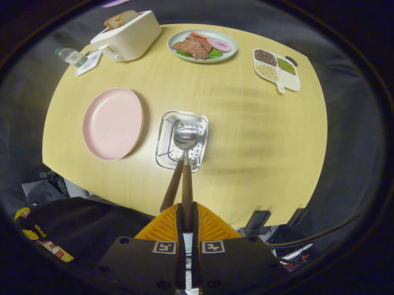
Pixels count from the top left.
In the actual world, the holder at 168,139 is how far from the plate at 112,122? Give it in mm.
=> Around 181 millimeters
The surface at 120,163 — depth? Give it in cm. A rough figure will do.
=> Around 32 centimeters
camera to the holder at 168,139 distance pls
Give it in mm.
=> Around 285 millimeters
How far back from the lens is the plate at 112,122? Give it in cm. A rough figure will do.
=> Around 31 centimeters
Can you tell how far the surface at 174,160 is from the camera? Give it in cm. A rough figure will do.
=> Around 30 centimeters
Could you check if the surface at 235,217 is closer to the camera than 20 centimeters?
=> No
